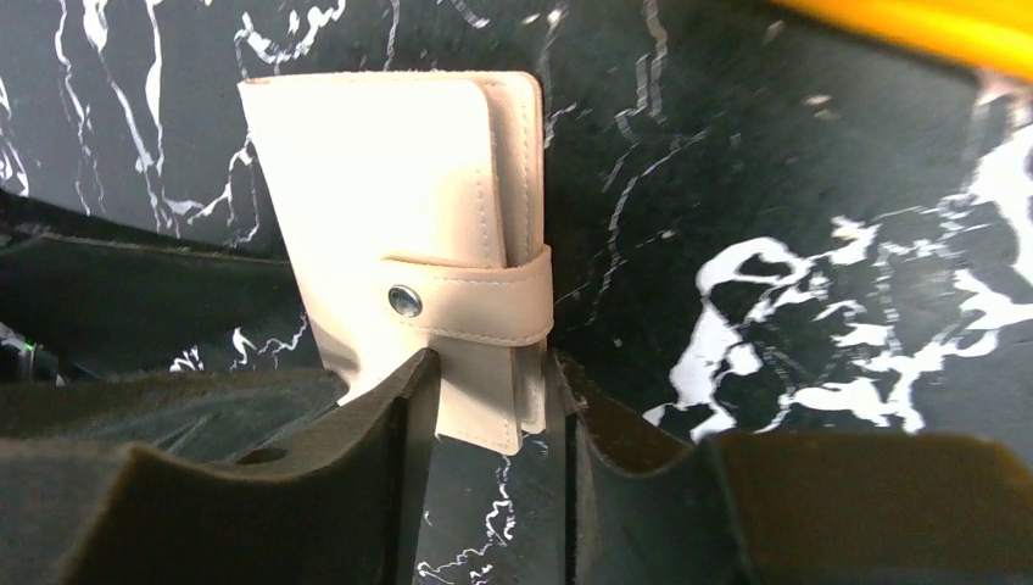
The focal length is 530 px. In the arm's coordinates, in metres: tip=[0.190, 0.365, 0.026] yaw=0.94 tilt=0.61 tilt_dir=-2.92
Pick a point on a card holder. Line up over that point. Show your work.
Card holder: pixel (400, 152)
Where the gripper would land: (489, 360)
Offset right in the image: about -0.016 m
Offset up in the image: about 0.059 m
Image right, in the arm's axes = (cos(yaw), sin(yaw)) = (cos(0.94), sin(0.94)) = (0.590, 0.808)
Image up, in the arm's axes = (-sin(yaw), cos(yaw)) = (-0.808, 0.590)
Move = offset right * image right + offset up * image up = -0.016 * (0.590, 0.808) + 0.059 * (-0.808, 0.590) = (-0.057, 0.022) m
Goal = tip + move = (0.190, 0.365) + (-0.057, 0.022) = (0.133, 0.387) m
Length of the move = sqrt((-0.057)^2 + 0.022^2) = 0.061 m
Already lined up (within 0.02 m)? 0.061 >= 0.02, so no
